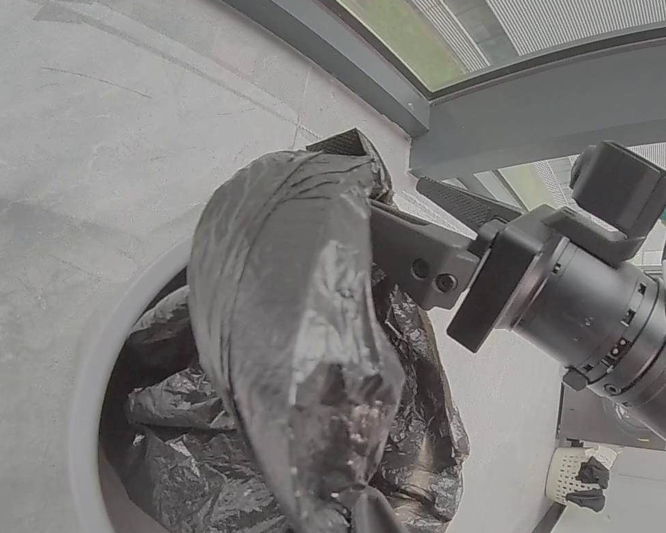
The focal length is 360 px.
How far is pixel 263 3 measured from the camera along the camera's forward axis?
405 mm

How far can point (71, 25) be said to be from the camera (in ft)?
0.913

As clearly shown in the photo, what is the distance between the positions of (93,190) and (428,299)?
32.9cm

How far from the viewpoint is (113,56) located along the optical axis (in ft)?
1.021

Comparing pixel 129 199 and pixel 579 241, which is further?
pixel 129 199

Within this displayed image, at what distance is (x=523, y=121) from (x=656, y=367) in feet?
1.639

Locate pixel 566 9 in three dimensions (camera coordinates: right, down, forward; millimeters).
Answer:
(357, -407, 426)

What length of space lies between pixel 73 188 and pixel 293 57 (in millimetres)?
347

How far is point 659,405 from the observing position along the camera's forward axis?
0.106 meters

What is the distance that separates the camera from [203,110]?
38.3 cm

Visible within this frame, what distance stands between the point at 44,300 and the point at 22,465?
0.505 ft

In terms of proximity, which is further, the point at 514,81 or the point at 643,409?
the point at 514,81

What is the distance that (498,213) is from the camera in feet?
0.640

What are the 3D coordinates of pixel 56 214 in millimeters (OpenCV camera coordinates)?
(-251, -52, 277)

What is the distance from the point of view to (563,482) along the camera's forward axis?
137.3cm

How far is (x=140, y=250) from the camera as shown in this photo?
33.0 centimetres

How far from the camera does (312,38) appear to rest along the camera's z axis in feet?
1.513

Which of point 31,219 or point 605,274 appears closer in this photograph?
point 605,274

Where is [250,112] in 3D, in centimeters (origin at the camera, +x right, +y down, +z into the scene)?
(-10.2, -19.3, 42.6)

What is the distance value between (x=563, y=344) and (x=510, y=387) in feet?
3.684

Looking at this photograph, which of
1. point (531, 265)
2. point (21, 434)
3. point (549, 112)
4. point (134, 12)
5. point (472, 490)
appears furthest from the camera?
point (472, 490)

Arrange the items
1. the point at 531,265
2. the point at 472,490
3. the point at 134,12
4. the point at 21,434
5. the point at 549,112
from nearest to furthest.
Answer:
the point at 531,265 < the point at 21,434 < the point at 134,12 < the point at 549,112 < the point at 472,490

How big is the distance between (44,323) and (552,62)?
2.382ft
